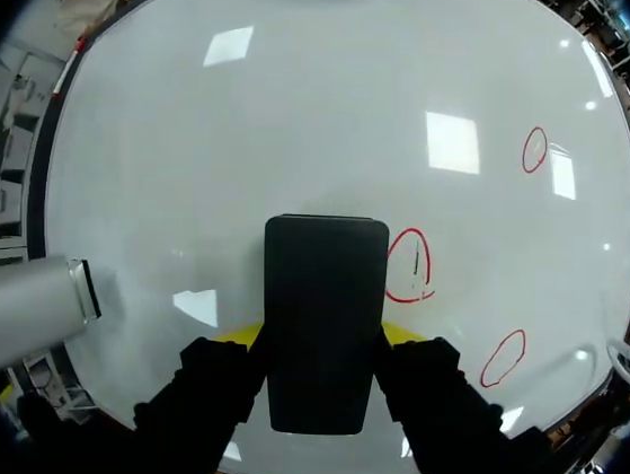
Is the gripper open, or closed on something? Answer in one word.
Closed

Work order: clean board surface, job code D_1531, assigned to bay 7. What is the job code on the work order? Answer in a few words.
D_1531

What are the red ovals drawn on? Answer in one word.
Whiteboard

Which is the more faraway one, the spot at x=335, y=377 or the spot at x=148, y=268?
That's the spot at x=148, y=268.

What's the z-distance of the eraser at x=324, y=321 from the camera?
About 9.6 centimeters from the camera.

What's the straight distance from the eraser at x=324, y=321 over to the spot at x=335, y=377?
About 2.9 centimeters, straight-line.

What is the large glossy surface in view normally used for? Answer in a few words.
Writing and drawing

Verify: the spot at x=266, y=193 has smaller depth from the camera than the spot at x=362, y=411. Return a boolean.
False

